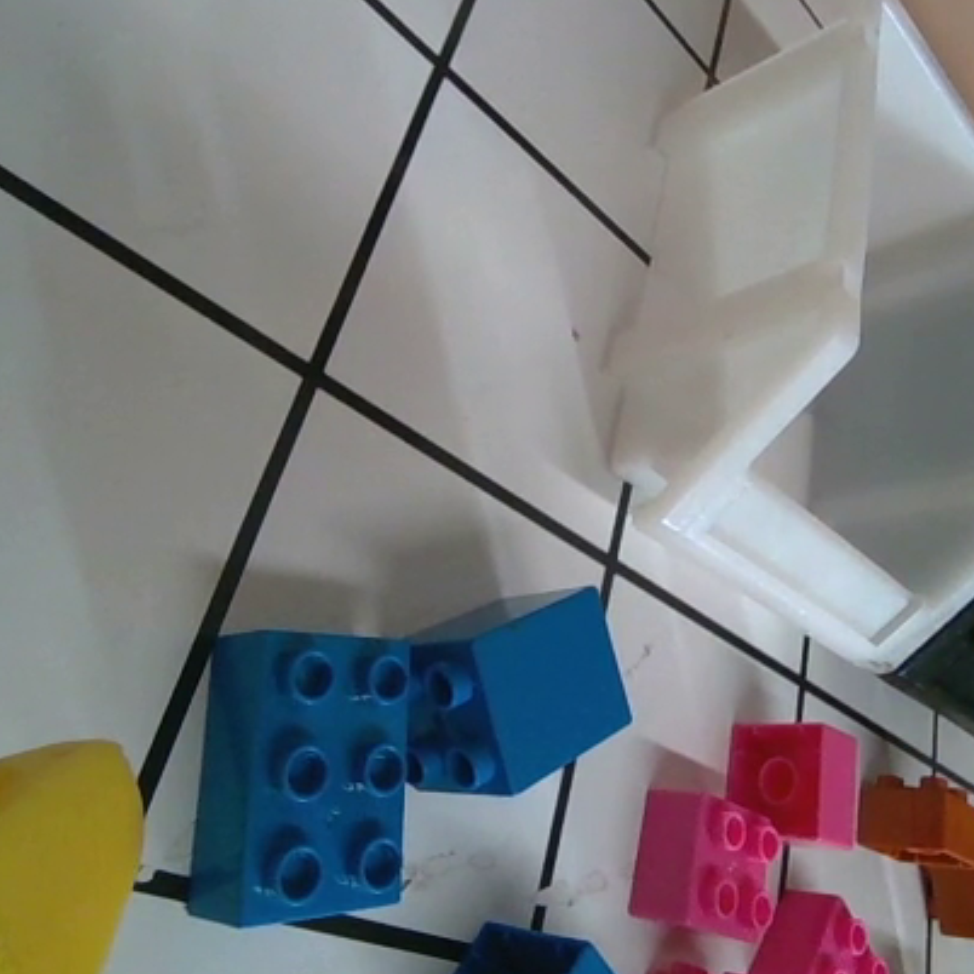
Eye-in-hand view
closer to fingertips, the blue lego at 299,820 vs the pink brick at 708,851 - the blue lego
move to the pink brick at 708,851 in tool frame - right by 3 cm, down by 13 cm, forward by 10 cm
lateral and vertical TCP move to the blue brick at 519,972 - left by 2 cm, down by 11 cm
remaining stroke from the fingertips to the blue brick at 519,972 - 6 cm
